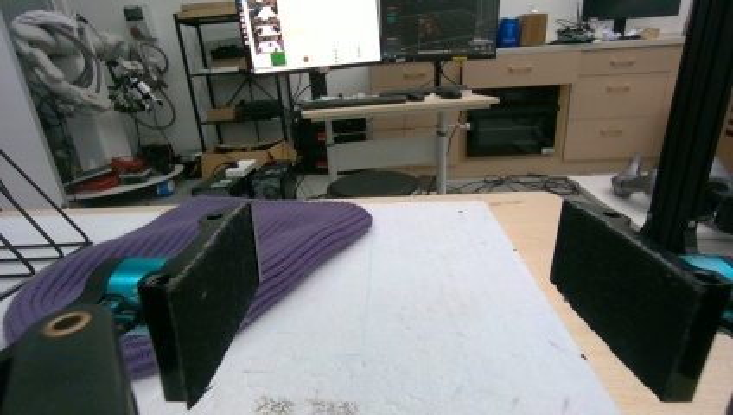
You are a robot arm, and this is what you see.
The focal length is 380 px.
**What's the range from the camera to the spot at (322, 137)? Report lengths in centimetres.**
299.9 centimetres

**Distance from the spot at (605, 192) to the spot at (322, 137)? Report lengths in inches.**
78.3 inches

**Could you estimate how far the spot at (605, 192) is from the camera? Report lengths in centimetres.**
218.9 centimetres

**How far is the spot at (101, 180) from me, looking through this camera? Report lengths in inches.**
103.1 inches

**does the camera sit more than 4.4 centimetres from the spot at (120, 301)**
yes

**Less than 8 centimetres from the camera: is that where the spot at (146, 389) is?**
no

